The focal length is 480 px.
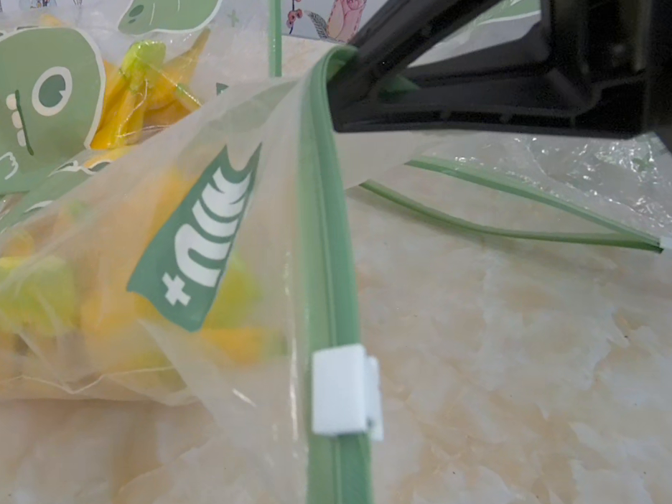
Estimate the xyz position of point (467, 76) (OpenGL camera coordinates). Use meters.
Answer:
(0.034, 0.046, -0.157)

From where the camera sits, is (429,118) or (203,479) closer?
(429,118)

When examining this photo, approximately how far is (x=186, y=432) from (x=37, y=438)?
0.299 feet

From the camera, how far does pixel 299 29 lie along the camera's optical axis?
2.428 feet

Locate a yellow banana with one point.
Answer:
(108,306)

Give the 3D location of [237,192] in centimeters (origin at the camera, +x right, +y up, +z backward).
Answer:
(-2.9, 1.6, -13.8)

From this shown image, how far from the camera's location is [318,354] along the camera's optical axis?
9.2cm

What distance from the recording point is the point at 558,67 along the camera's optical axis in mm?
154

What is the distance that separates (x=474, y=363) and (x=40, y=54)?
1.328 ft

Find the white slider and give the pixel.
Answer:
(345, 391)

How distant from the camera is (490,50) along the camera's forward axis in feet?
0.536

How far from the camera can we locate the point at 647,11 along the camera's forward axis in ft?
0.420

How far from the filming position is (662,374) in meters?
0.318

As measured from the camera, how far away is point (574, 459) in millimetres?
278

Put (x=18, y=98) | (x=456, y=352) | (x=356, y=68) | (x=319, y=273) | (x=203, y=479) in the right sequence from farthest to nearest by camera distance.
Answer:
(x=18, y=98) > (x=456, y=352) > (x=203, y=479) > (x=356, y=68) > (x=319, y=273)

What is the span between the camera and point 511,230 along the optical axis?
15.38 inches

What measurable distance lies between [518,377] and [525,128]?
0.193 m

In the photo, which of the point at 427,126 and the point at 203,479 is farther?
the point at 203,479
